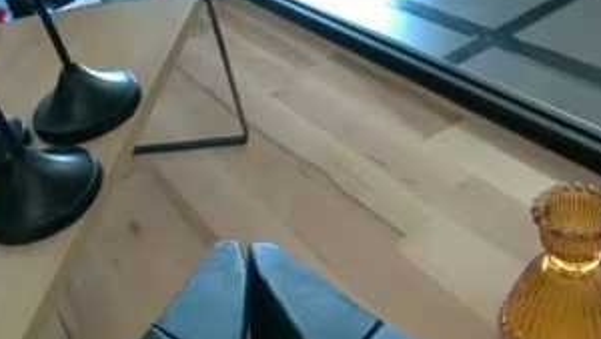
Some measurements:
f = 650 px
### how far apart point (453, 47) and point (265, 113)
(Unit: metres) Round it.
1.76

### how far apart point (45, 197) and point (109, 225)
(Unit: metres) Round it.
0.24

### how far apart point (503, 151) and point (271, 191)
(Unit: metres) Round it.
0.17

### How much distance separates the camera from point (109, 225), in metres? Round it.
0.53

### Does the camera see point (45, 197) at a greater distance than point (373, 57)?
No

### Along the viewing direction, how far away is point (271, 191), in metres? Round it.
0.52

